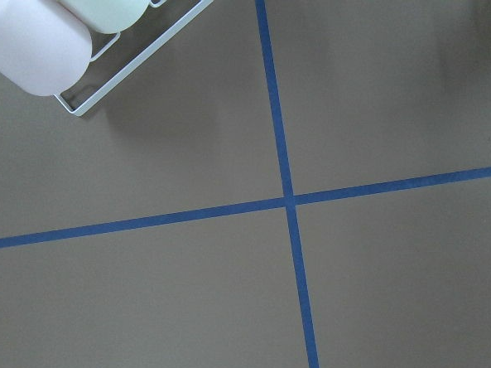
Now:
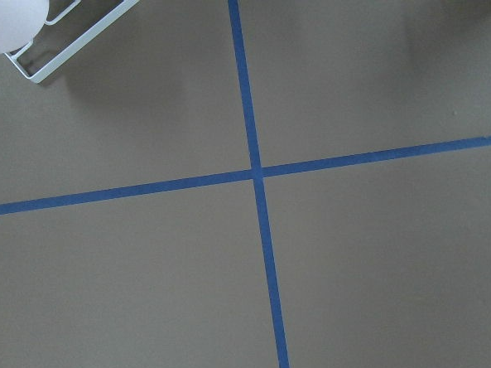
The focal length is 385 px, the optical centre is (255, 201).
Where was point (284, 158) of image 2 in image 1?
[316, 186]
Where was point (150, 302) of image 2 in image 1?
[186, 327]
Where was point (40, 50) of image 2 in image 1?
[82, 85]
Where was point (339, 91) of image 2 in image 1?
[372, 118]
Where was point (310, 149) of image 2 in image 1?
[342, 177]
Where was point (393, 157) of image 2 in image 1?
[427, 184]
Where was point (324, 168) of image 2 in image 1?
[356, 195]
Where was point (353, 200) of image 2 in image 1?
[386, 227]
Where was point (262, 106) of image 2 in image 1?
[294, 135]
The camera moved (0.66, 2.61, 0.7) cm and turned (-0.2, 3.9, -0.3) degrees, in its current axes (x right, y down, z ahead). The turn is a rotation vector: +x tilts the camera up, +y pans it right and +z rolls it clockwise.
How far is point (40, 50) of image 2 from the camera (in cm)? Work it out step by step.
Match in image 1: (82, 85)
Lens distortion: small
With the camera's turn undone = (82, 85) rotated by (0.2, -3.9, 0.3) degrees = (50, 79)
Disparity in y = 79 − 50 = 29 px
Pixels from centre = 79 − 201 = -122 px
Depth = (focal length × move down − pixels from centre × move ahead) / disparity = (385 × 2.61 − (-122) × 0.7) / 29 = (1004.85 − (-85.4)) / 29 = 1090.25 / 29 = 37.6 cm
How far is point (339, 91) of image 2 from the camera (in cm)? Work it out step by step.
Match in image 1: (372, 118)
Lens distortion: small
With the camera's turn undone = (372, 118) rotated by (0.2, -3.9, 0.3) degrees = (344, 119)
Disparity in y = 119 − 91 = 28 px
Pixels from centre = 119 − 201 = -82 px
Depth = (focal length × move down − pixels from centre × move ahead) / disparity = (385 × 2.61 − (-82) × 0.7) / 28 = (1004.85 − (-57.4)) / 28 = 1062.25 / 28 = 37.9 cm
